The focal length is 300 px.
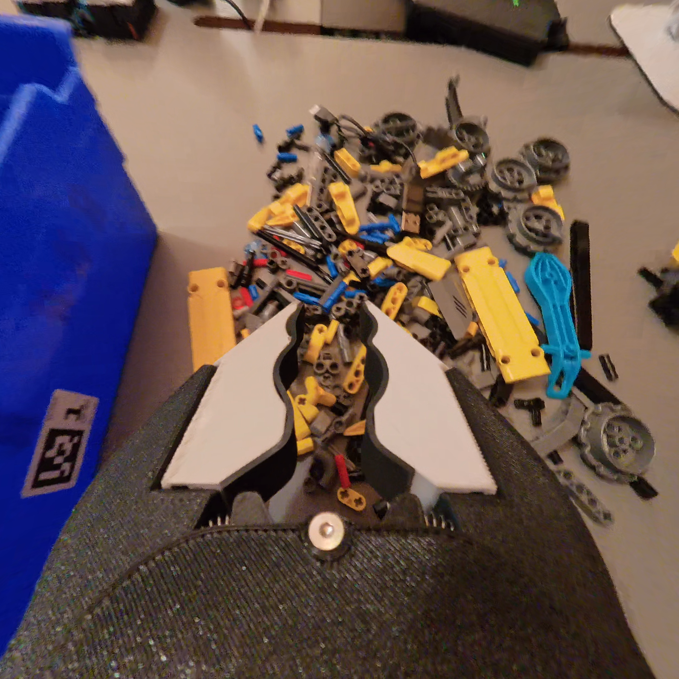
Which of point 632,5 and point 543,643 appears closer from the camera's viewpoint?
point 543,643

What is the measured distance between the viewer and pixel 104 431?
15.5 centimetres

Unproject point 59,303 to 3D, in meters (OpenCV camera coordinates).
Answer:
(-0.111, -0.015, 0.118)

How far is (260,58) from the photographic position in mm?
269

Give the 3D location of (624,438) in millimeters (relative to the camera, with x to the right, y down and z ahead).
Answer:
(153, 53, 167)

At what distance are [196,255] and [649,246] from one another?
32.4 cm

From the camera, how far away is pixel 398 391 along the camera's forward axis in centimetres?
8.7

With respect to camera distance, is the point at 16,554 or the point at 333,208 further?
the point at 333,208

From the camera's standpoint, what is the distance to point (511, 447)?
72 millimetres

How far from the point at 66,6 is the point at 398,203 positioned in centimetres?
32.0

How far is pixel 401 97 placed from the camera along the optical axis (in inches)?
10.48

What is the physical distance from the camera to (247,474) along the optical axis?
2.54 inches

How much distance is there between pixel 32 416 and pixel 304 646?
0.428 ft

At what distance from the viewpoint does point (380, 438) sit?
7.3cm

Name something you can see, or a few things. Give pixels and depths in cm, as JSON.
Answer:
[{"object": "grey table", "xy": [205, 114], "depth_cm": 24.1}, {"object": "yellow-orange panel", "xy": [209, 314], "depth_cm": 17.8}, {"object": "blue bin", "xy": [48, 251], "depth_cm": 11.0}]

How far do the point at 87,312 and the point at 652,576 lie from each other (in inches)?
11.94

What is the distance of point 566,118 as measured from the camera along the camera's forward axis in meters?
0.27

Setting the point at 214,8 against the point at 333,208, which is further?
the point at 214,8
